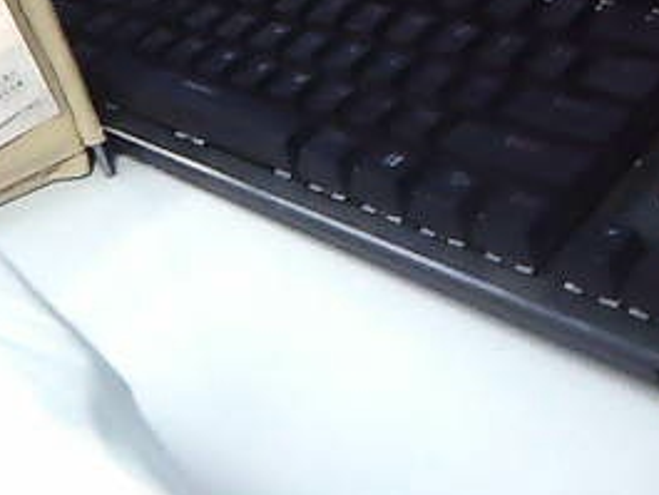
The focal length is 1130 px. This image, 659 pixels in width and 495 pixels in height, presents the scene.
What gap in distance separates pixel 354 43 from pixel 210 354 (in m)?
0.120

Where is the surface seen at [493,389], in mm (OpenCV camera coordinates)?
(46, 40, 329)

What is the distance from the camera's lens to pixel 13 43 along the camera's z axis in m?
0.418

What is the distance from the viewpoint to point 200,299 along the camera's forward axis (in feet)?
1.252

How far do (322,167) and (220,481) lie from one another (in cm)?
10.6

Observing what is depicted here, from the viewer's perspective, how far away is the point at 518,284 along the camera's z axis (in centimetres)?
32.3

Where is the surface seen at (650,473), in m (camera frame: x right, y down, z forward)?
(0.081, 0.058, 0.300)

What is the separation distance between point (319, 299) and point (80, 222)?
11.2 centimetres

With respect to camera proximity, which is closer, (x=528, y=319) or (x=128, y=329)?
(x=528, y=319)

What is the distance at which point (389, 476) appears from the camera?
0.315 metres

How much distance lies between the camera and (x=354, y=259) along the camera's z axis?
1.246 feet

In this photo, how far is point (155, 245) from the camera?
0.408m

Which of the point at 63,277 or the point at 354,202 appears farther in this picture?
the point at 63,277

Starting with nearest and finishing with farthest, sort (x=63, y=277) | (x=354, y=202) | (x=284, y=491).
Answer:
(x=284, y=491), (x=354, y=202), (x=63, y=277)

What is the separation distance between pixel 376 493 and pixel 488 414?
0.039 metres

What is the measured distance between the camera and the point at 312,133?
376mm

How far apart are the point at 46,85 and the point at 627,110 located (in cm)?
21.5

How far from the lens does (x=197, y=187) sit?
1.399 feet

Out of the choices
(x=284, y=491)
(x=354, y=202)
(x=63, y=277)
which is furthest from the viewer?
(x=63, y=277)

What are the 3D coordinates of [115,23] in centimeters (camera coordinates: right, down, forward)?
(-8.8, -9.2, 45.9)

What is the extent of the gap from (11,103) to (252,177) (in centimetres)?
10.6

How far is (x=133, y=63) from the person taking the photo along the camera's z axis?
437 mm
